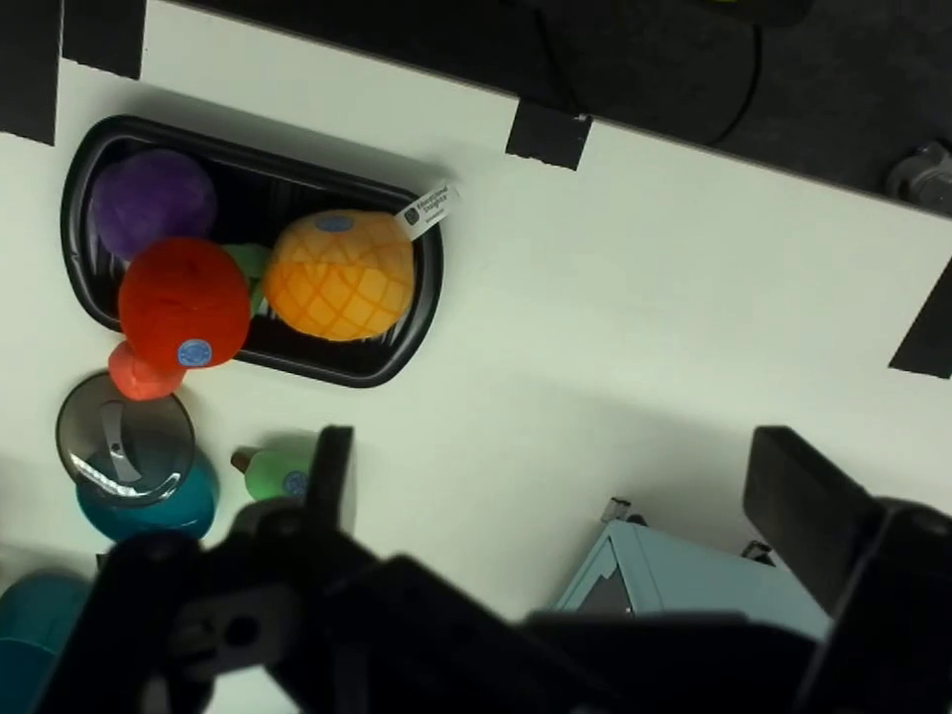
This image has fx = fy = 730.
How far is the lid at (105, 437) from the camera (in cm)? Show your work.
True size ≈ 11.0 cm
Edge pixels: (57, 420), (191, 468)
Size in pixels = √((191 - 57)² + (468 - 420)²) = 142 px
Distance from the camera = focal length × true size / size in pixels = 730 × 11.0 / 142 = 56.5 cm
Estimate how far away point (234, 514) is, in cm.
64.0
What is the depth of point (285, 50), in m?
0.458
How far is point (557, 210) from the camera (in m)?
0.499
